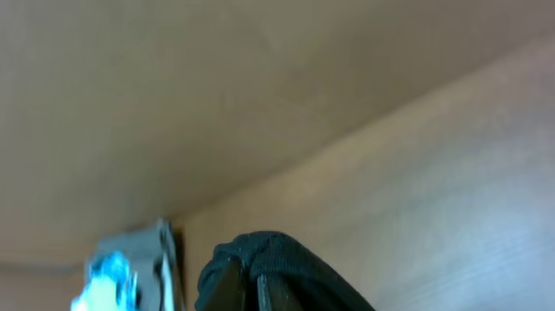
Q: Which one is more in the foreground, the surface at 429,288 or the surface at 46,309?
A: The surface at 429,288.
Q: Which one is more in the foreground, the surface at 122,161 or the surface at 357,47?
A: The surface at 357,47.
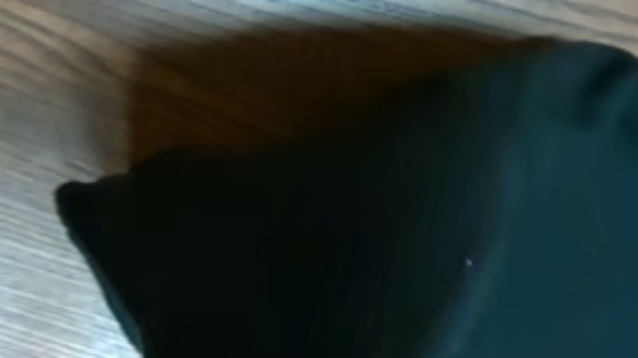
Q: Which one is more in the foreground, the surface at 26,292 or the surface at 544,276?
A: The surface at 26,292.
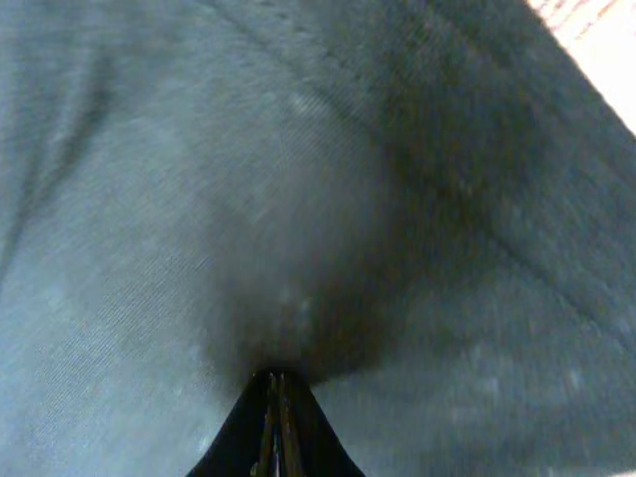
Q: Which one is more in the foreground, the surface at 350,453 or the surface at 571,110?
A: The surface at 571,110.
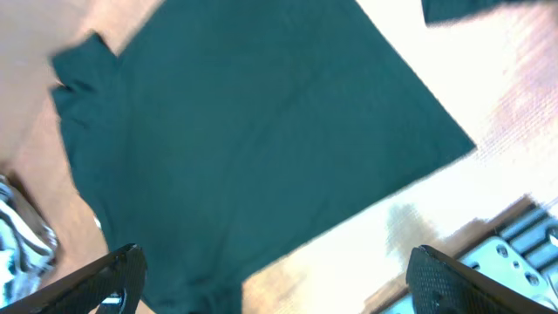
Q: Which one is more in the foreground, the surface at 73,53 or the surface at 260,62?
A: The surface at 260,62.
